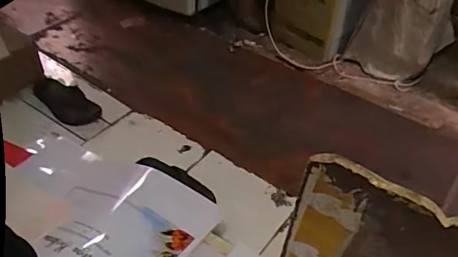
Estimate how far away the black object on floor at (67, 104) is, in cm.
145.9
